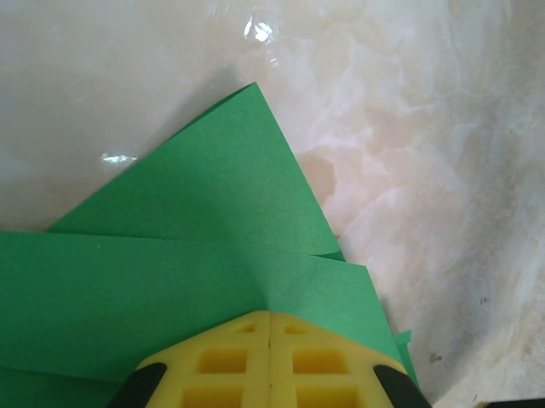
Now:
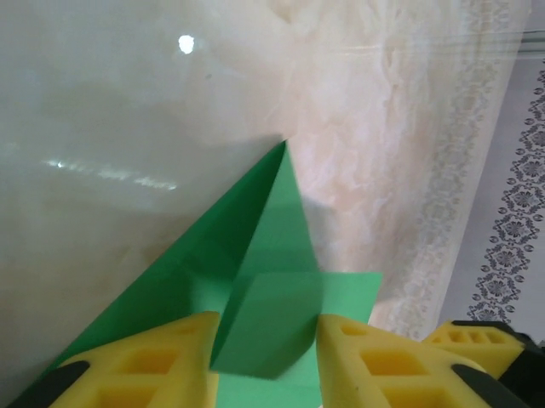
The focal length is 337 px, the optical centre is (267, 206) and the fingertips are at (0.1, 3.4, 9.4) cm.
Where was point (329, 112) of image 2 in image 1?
[327, 2]
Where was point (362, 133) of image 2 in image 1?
[404, 29]
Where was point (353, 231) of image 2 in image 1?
[421, 174]
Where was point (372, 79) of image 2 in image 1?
out of view
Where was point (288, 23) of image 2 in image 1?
out of view
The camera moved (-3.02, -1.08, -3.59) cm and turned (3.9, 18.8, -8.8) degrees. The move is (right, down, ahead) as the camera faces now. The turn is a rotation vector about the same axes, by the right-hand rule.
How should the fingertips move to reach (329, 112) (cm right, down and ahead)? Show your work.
Same point in image 1: (327, 2)
Lens distortion: small
With the camera's turn undone = (327, 2) rotated by (-3.9, -18.8, 8.8) degrees = (243, 38)
Disparity in x = 243 - 329 = -86 px
Pixels from centre = 243 - 267 = -24 px
Depth = (focal length · move right - pixels from centre · move ahead) / disparity = (337 · (-3.02) - (-24) · (-3.59)) / (-86) = (-1017.74 - 86.16) / (-86) = -1103.9 / (-86) = 12.8 cm
Right of the camera = (x - centre x) · depth / focal length = (329 - 267) · 12.8 / 337 = 2.4 cm
Down from the camera = (y - centre y) · depth / focal length = (112 - 206) · 12.8 / 337 = -3.6 cm
From the fingertips = (right, down, depth) - fingertips = (2.4, -3.6, 12.8) - (0.1, 3.4, 9.4) = (2.3, -7.0, 3.4) cm
Between the fingers? no
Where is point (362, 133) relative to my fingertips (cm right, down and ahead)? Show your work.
Same point in image 1: (404, 29)
Lens distortion: small
With the camera's turn undone = (404, 29) rotated by (-3.9, -18.8, 8.8) degrees = (305, 82)
Disparity in x = 305 - 362 = -57 px
Pixels from centre = 305 - 267 = 38 px
Depth = (focal length · move right - pixels from centre · move ahead) / disparity = (337 · (-3.02) - 38 · (-3.59)) / (-57) = (-1017.74 - (-136.42)) / (-57) = -881.32 / (-57) = 15.5 cm
Right of the camera = (x - centre x) · depth / focal length = (362 - 267) · 15.5 / 337 = 4.4 cm
Down from the camera = (y - centre y) · depth / focal length = (133 - 206) · 15.5 / 337 = -3.4 cm
From the fingertips = (right, down, depth) - fingertips = (4.4, -3.4, 15.5) - (0.1, 3.4, 9.4) = (4.3, -6.8, 6.1) cm
Between the fingers? no
